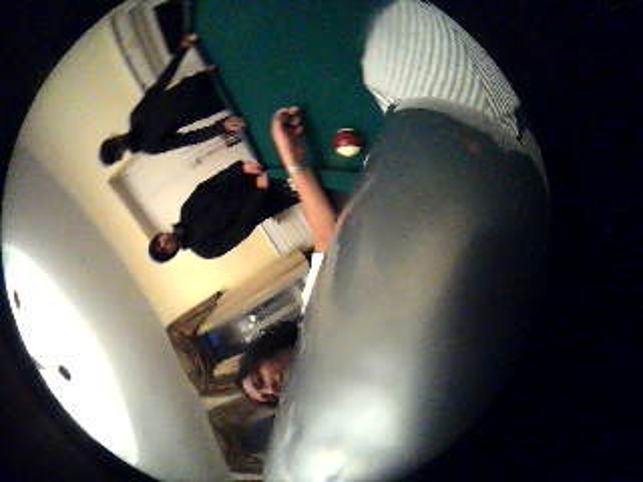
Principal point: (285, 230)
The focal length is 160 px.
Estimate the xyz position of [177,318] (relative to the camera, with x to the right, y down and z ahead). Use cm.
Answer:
(-189.1, 155.6, 215.0)

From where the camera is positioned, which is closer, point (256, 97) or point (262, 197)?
point (256, 97)

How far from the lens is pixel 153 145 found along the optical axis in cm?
67.4

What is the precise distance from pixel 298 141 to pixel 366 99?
8.48 inches

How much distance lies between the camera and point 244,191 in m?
0.973

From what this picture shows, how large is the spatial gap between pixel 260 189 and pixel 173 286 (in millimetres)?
2500

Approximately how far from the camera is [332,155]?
374 mm

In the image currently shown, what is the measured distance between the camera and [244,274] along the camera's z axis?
8.059 feet

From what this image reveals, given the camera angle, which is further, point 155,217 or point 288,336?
point 155,217

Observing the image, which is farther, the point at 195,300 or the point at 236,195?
the point at 195,300

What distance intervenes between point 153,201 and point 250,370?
282.1cm

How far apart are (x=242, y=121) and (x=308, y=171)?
59.9 cm

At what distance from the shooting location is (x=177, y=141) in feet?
2.429

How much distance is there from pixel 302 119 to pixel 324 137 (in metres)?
0.093

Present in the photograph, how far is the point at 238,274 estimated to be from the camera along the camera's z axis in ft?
7.980

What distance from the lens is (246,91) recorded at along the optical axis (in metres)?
0.510

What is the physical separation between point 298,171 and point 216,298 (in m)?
2.580

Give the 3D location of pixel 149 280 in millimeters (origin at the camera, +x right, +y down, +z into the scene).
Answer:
(-2369, 874, 2083)

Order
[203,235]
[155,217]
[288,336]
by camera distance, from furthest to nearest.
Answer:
[155,217] > [203,235] > [288,336]

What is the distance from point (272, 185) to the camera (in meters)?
1.003

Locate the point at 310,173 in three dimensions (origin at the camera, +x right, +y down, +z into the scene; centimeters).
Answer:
(7.1, -15.9, 41.6)

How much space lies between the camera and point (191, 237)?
932 millimetres

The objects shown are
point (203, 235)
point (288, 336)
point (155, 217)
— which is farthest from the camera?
point (155, 217)
